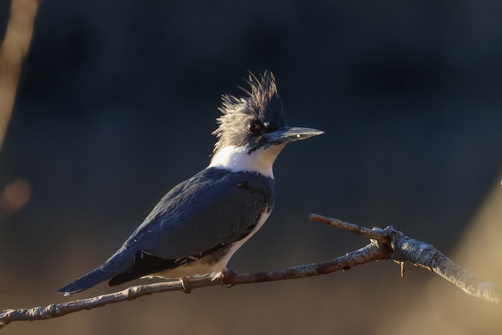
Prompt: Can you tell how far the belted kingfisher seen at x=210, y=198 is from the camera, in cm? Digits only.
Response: 66.5

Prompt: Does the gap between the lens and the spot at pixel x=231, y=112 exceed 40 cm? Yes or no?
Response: yes

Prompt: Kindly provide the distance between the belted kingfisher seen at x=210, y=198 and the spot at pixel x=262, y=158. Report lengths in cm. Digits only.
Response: 7.2

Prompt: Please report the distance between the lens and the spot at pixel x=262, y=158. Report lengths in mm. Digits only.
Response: 708

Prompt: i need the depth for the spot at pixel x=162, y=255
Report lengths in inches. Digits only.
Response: 24.8

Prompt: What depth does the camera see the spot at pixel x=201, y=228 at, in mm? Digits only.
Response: 649

